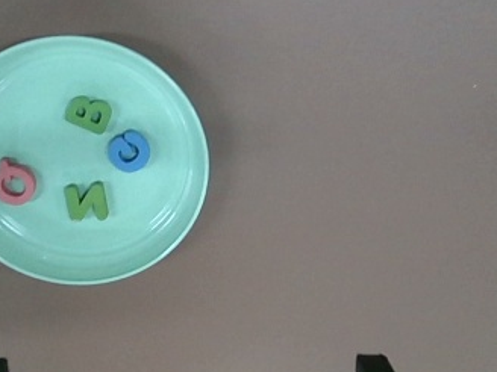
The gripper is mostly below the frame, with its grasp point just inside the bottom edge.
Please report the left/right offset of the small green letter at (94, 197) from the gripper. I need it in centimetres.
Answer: left: 8.6 cm
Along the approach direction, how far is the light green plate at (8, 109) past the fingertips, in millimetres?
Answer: approx. 285 mm
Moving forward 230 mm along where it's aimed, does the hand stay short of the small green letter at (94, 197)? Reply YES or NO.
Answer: YES
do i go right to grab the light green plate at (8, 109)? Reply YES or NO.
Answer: NO
